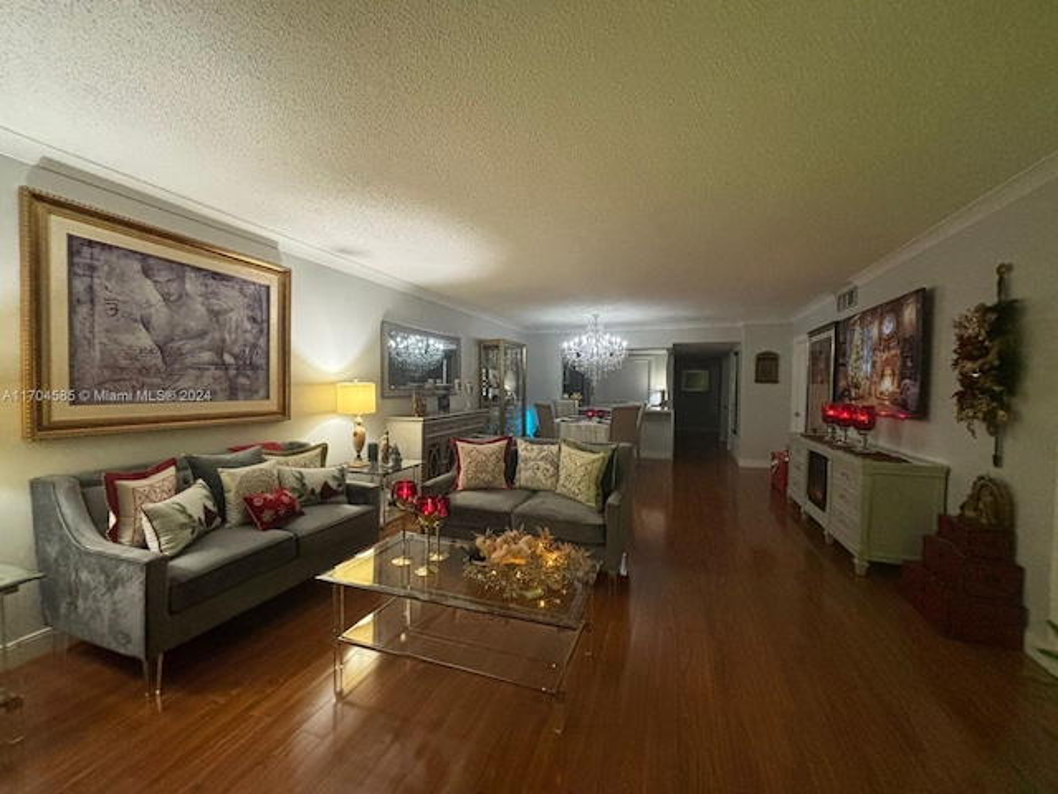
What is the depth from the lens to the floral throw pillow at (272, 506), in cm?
258.6
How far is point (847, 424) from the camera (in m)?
3.80
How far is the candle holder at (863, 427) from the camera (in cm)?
362.9
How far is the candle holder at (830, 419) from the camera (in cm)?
404.7
